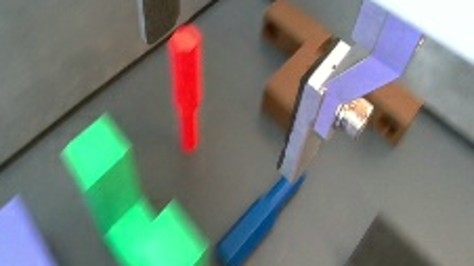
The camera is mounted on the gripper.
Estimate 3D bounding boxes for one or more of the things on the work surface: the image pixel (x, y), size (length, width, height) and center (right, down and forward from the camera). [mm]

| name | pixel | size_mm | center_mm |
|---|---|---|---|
| green plastic block | [101, 160] | [36, 33, 99] | [-92, 44, 236] |
| red plastic peg | [185, 45] | [24, 21, 100] | [-45, -19, 293] |

